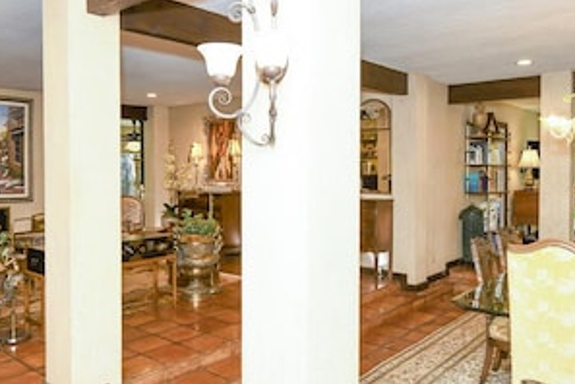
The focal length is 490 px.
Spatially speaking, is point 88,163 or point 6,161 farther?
point 6,161

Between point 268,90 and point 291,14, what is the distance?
244 mm

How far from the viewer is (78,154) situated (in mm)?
2481

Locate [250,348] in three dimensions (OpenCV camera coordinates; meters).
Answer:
(-0.13, 0.54, 1.72)

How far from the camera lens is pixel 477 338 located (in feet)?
13.8

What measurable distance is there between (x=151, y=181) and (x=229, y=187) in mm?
1546

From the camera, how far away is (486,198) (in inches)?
319

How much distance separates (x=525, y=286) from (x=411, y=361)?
1595 millimetres

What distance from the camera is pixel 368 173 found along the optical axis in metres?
7.69

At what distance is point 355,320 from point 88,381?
1.62m

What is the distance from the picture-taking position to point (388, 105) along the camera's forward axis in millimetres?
5856

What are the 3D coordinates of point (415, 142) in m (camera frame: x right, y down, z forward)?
(1.45, -0.57, 5.59)

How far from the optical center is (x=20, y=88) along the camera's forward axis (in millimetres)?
6516

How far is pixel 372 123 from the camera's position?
7.47 meters

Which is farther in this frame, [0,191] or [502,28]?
[0,191]

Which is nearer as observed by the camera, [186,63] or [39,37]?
[39,37]

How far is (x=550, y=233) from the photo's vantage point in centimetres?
561

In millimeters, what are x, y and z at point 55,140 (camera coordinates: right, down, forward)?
(-1210, -272, 2545)

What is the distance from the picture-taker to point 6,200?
6720 mm

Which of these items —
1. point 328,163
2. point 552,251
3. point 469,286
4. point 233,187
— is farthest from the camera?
point 233,187

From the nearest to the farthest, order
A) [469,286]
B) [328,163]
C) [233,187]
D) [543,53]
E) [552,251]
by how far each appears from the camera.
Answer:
[328,163] → [552,251] → [543,53] → [469,286] → [233,187]

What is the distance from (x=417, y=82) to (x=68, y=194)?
4.20 m

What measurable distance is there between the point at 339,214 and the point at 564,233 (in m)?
4.86
